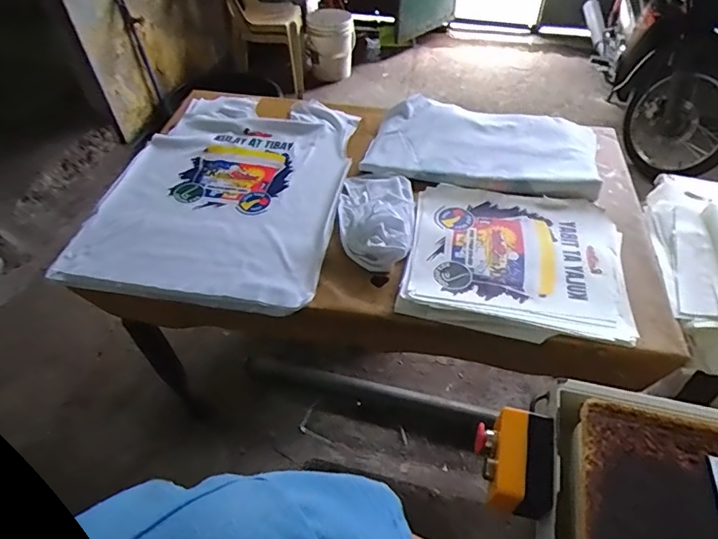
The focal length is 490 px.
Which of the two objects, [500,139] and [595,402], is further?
[500,139]

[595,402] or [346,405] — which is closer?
[595,402]

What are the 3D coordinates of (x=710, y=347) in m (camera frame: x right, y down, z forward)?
(0.614, 0.136, 0.864)

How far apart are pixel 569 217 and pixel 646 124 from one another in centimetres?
178.3

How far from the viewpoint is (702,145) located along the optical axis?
2.24 m

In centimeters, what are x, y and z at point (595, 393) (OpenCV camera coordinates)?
(29.3, 15.3, 61.1)

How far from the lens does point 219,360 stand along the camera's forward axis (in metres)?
1.79

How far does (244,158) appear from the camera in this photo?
124.6 cm

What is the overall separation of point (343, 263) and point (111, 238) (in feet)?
1.66

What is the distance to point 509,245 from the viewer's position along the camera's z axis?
1.00 meters

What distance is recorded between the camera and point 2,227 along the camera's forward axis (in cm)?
199.5

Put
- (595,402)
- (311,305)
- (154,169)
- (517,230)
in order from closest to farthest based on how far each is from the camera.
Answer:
1. (595,402)
2. (311,305)
3. (517,230)
4. (154,169)

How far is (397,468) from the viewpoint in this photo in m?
1.45

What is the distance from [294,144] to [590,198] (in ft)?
2.36

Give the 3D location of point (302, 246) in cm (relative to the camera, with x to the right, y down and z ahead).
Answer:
(-11.8, -4.9, 102.9)

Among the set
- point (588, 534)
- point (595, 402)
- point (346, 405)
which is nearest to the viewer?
point (588, 534)

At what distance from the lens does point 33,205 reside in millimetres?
2198

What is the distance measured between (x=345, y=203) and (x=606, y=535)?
2.588 ft

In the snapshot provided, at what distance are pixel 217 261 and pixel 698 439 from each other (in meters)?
0.85

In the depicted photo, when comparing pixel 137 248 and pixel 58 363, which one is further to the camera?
pixel 58 363

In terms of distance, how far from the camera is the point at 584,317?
87.4 centimetres

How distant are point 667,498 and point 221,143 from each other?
3.832 ft

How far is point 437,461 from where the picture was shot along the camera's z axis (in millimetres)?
1471
